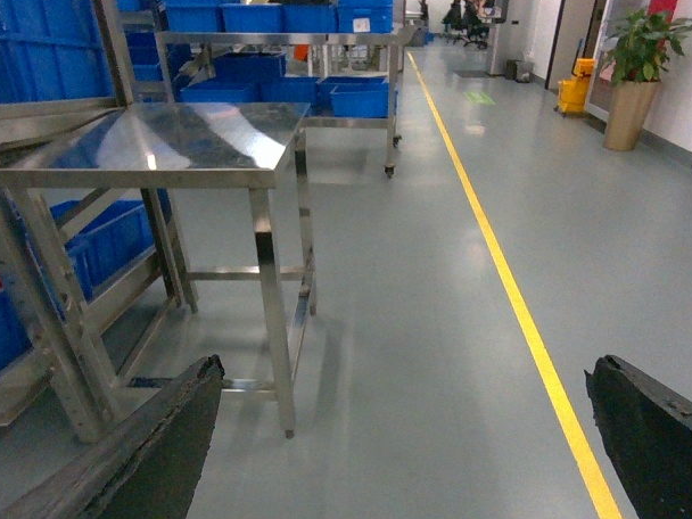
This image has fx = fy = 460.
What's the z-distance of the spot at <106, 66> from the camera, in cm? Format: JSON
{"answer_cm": 139.7}
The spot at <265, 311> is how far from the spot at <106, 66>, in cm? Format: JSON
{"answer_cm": 95.0}
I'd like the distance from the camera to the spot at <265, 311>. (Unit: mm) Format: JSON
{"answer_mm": 1038}
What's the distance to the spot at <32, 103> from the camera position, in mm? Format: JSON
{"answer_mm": 1086}
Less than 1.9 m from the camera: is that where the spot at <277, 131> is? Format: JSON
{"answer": true}
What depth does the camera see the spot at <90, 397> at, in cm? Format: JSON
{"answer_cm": 120.2}
